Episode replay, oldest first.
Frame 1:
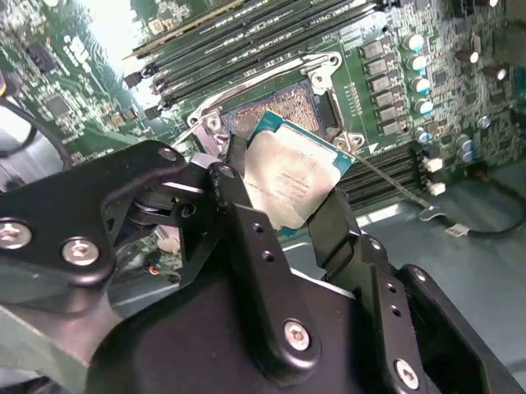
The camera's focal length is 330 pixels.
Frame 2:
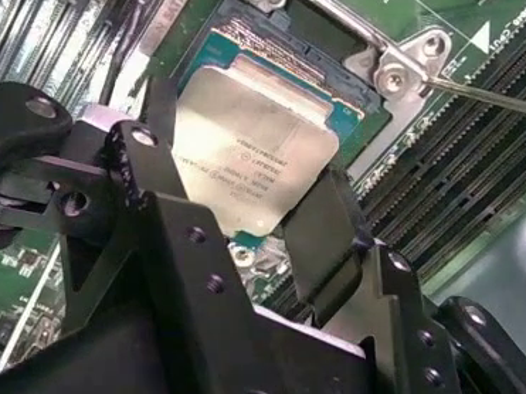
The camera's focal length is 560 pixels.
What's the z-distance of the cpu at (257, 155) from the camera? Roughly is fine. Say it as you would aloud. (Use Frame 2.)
fourteen centimetres
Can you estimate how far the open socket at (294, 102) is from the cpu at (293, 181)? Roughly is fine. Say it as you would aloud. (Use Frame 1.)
eight centimetres
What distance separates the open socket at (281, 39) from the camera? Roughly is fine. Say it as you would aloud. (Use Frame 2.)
fifteen centimetres
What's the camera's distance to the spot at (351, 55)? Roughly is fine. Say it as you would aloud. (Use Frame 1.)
nineteen centimetres
